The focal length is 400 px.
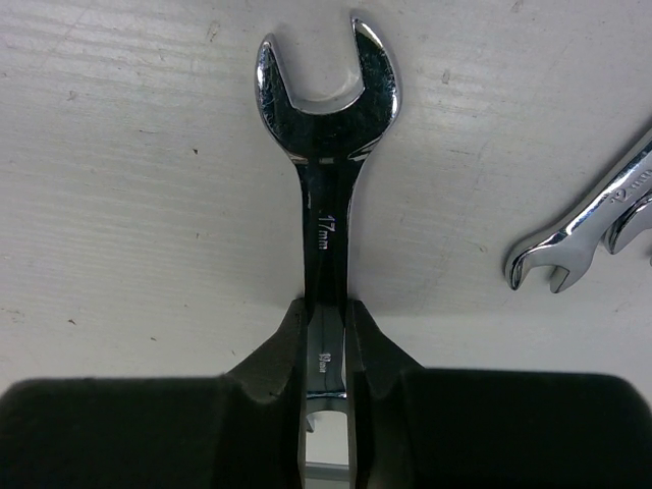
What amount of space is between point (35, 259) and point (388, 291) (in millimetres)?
123

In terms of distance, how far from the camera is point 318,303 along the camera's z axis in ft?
0.453

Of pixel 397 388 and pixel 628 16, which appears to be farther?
pixel 628 16

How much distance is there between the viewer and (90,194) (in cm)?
11.8

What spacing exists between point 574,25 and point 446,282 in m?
0.081

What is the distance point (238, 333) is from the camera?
0.525 ft

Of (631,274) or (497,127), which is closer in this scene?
(497,127)

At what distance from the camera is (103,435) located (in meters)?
0.031

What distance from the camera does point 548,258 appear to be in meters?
0.125

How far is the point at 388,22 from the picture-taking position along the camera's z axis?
0.288 ft

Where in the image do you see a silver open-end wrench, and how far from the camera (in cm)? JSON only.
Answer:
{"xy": [326, 182], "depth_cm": 10.8}

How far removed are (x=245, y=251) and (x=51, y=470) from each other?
103mm

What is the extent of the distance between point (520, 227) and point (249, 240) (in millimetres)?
85

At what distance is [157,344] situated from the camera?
166mm

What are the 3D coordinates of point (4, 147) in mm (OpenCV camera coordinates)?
(-90, -28, 109)

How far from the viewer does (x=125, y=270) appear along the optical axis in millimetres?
138

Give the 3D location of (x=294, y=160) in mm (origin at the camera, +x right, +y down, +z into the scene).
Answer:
(-9, -23, 104)

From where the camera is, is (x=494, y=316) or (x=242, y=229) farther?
(x=494, y=316)
